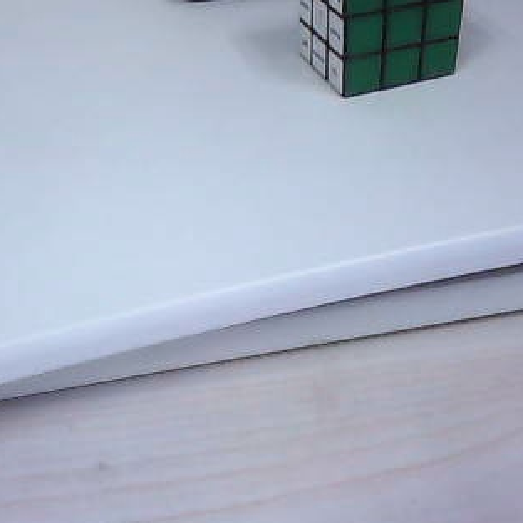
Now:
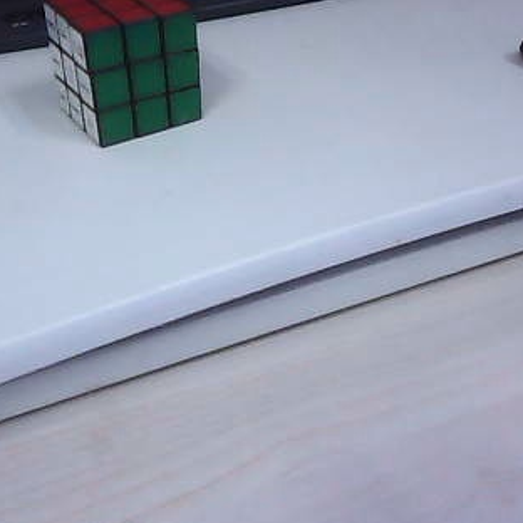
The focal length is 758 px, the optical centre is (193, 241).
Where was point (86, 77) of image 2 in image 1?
[339, 22]
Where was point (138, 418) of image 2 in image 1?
[363, 379]
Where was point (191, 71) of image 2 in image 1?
[452, 21]
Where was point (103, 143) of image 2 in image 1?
[345, 93]
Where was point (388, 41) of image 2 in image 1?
out of view
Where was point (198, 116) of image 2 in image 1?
[451, 71]
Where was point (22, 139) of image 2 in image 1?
[261, 84]
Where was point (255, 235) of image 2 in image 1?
[517, 204]
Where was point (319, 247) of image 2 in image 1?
out of view
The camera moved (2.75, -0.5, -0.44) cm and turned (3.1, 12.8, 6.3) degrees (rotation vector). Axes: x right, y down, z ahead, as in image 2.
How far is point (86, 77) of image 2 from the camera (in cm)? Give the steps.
In image 1: (339, 22)
Lens distortion: small
Corrected for the turn = (339, 22) rotated by (-3.1, -12.8, -6.3) degrees = (145, 64)
Parallax in x = 145 − 86 = 59 px
Pixels from centre = 145 − 193 = -48 px
Depth = (focal length × move right − pixels from centre × move ahead) / parallax = (758 × 2.75 − (-48) × (-0.44)) / 59 = (2084.5 − 21.12) / 59 = 2063.38 / 59 = 35.0 cm
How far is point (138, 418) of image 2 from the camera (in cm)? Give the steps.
In image 1: (363, 379)
Lens distortion: small
Corrected for the turn = (363, 379) rotated by (-3.1, -12.8, -6.3) degrees = (208, 408)
Parallax in x = 208 − 138 = 70 px
Pixels from centre = 208 − 193 = 15 px
Depth = (focal length × move right − pixels from centre × move ahead) / parallax = (758 × 2.75 − 15 × (-0.44)) / 70 = (2084.5 − (-6.6)) / 70 = 2091.1 / 70 = 29.9 cm
